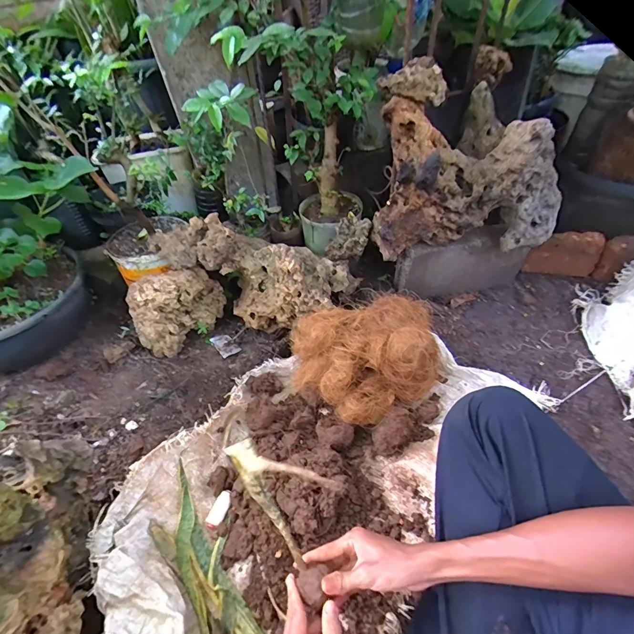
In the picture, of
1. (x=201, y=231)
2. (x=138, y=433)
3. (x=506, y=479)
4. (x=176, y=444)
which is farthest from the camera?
(x=201, y=231)

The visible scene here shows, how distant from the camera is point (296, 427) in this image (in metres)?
0.65

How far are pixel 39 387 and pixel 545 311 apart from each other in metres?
1.11

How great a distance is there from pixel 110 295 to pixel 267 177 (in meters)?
0.50

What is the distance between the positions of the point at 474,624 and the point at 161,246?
2.524ft

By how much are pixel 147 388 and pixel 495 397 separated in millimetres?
629

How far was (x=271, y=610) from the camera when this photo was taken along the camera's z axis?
0.50 m

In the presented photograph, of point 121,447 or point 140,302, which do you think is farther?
point 140,302

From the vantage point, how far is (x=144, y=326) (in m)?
0.74

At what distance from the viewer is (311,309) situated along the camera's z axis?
0.72 m

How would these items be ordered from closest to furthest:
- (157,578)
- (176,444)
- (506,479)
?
(506,479)
(157,578)
(176,444)

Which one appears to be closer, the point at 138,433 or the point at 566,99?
the point at 138,433

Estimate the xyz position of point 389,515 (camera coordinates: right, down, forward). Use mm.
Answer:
(112, 307, 561)

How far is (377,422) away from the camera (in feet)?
2.06

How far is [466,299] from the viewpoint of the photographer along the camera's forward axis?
87.1 centimetres

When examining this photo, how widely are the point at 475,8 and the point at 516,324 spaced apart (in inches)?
23.94

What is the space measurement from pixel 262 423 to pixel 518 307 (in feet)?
2.13

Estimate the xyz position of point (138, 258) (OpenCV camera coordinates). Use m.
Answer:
(-0.372, -0.122, 0.758)

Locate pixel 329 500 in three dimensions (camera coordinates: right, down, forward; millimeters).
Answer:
(18, 277, 549)

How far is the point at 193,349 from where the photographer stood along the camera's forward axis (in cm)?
79.6

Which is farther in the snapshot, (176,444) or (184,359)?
(184,359)

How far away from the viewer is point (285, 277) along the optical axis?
2.348 feet

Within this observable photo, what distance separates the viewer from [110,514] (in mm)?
521
